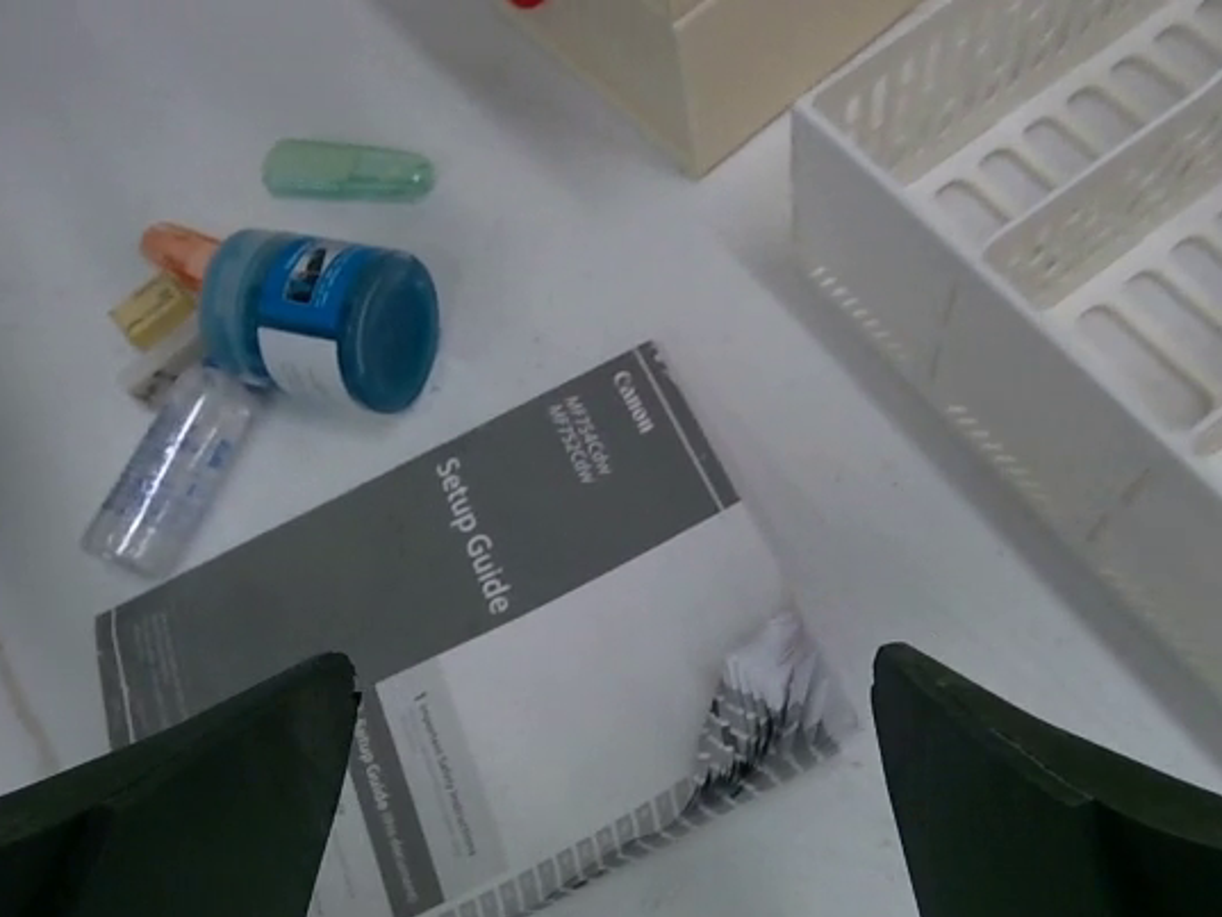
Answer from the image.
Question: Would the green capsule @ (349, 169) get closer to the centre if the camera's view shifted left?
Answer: yes

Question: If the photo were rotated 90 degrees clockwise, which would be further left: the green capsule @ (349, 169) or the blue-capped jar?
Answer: the blue-capped jar

